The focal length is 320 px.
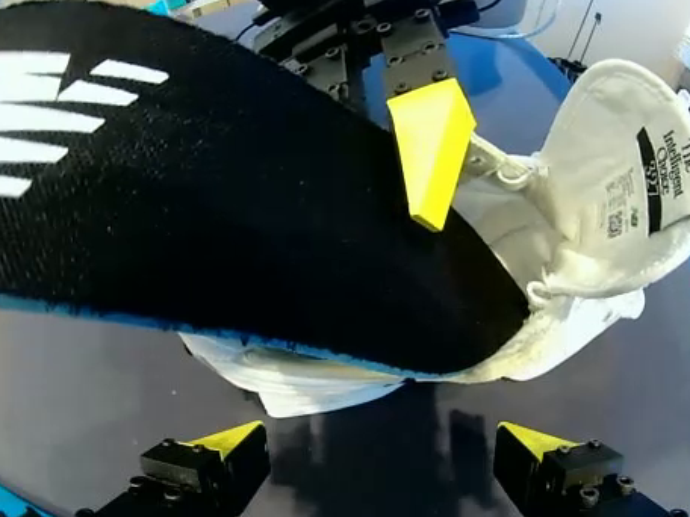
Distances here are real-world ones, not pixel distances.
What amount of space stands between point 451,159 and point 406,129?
14 millimetres

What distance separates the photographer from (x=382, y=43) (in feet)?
0.30

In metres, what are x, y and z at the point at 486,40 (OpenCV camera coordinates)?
(0.213, -0.375, 0.401)

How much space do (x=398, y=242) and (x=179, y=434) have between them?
0.652ft

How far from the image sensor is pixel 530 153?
26.1cm

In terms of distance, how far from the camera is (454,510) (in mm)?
135

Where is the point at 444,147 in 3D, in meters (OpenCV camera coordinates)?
(0.023, -0.028, 0.072)

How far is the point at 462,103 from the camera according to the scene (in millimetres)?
73

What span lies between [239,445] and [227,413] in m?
0.11

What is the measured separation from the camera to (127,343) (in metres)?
0.21

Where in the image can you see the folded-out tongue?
(628,164)

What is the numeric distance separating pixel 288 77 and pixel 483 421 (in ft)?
0.63

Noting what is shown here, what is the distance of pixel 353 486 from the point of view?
0.491ft

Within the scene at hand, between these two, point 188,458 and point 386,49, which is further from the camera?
point 386,49

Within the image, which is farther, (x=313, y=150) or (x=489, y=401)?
(x=489, y=401)

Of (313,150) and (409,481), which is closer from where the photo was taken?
(313,150)

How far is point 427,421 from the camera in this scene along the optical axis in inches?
6.46

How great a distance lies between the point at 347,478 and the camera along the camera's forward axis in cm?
15.2

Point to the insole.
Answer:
[205,224]
